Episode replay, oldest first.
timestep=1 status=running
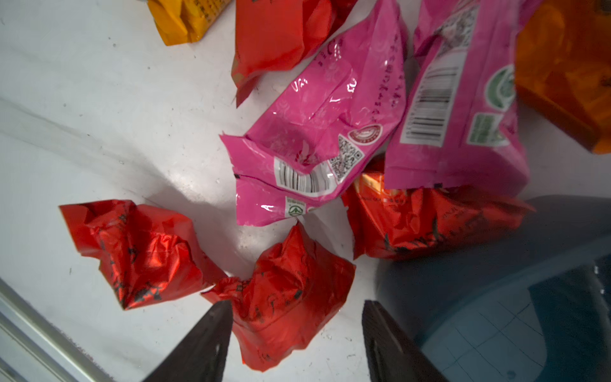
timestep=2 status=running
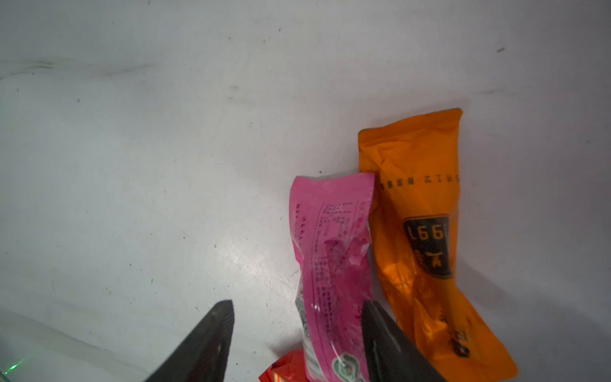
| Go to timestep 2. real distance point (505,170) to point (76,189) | 0.325 m |
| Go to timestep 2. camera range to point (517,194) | 0.123 m |
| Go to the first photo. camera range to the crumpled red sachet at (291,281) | 0.107 m |
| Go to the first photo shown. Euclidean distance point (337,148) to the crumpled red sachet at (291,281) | 0.066 m |
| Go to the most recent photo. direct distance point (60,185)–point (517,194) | 0.349 m |
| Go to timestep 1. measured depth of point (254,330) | 0.105 m |
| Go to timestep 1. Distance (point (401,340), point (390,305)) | 0.044 m |
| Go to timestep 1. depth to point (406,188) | 0.109 m |
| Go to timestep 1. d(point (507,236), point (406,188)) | 0.047 m |
